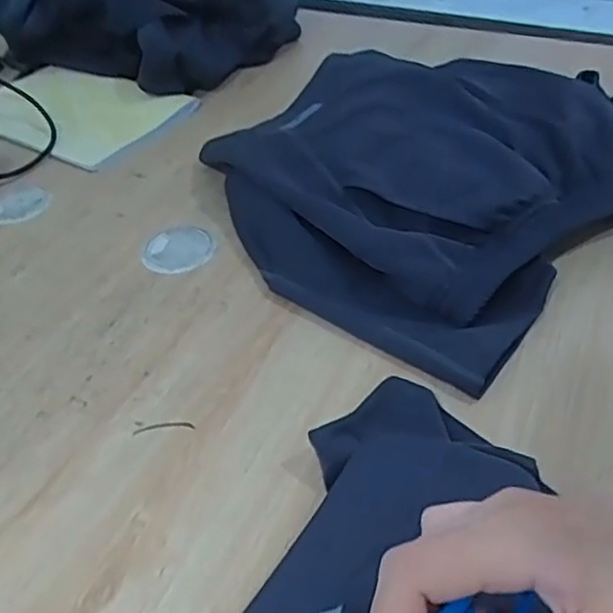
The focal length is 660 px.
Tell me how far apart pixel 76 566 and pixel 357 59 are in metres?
0.568

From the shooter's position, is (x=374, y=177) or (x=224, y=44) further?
(x=224, y=44)

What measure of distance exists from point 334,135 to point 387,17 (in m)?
0.482

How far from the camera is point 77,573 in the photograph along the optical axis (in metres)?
0.400

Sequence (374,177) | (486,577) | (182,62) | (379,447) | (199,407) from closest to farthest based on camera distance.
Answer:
(486,577)
(379,447)
(199,407)
(374,177)
(182,62)

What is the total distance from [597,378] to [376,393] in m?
0.166

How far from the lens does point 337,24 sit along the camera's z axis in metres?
1.009

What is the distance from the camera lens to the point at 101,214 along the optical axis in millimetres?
662

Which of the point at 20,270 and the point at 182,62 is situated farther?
the point at 182,62

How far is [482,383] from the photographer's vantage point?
457 millimetres

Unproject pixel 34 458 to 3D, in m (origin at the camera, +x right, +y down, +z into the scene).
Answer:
(-0.180, 0.101, 0.463)

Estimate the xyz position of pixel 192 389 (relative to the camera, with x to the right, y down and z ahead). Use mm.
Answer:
(-82, 60, 492)

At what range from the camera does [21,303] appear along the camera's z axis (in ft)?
1.887

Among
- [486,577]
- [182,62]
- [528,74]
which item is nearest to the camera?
[486,577]

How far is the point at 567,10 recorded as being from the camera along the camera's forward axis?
1.011 metres

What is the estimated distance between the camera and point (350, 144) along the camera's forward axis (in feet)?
2.004

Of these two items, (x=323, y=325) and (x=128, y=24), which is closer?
(x=323, y=325)

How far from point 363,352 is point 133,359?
0.577 feet

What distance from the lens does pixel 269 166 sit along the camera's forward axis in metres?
0.608

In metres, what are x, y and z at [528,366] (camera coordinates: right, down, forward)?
(0.161, 0.044, 0.473)

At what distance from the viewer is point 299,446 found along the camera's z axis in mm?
448

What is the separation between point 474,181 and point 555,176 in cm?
7.5

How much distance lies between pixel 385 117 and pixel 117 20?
40.7 cm
